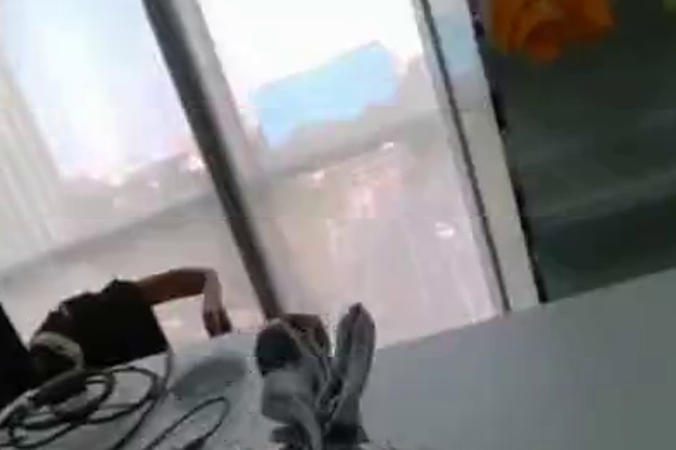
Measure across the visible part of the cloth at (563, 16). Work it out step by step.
Actual size ~ 19.2 cm
Opposite edges: (492, 16), (611, 16)
Size in pixels = 611 - 492 = 119 px
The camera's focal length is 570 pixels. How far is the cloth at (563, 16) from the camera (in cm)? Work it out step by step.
Depth = focal length * actual size / size in pixels = 570 * 19.2 / 119 = 92.0 cm
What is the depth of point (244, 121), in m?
1.732
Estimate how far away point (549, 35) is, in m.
0.981
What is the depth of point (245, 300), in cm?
194.4
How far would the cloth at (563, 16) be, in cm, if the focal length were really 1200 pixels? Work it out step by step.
Depth = focal length * actual size / size in pixels = 1200 * 19.2 / 119 = 193.6 cm
